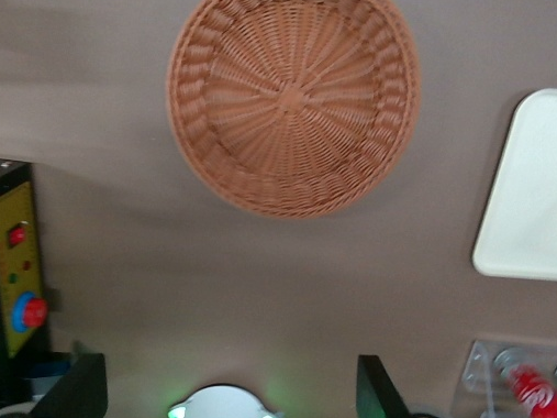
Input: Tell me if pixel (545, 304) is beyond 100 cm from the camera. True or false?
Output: false
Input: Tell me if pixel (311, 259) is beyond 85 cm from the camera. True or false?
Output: false
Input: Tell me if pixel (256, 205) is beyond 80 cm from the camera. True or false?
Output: false
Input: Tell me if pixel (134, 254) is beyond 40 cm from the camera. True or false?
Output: true
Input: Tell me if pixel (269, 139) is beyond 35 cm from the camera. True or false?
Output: true
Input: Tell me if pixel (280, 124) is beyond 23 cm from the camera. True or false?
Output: true
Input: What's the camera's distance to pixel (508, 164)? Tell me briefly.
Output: Pixel (508, 164) appears at a camera distance of 58.7 cm.
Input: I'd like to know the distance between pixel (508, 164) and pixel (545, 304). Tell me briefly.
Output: Measured point to point, pixel (508, 164) and pixel (545, 304) are 25.1 cm apart.
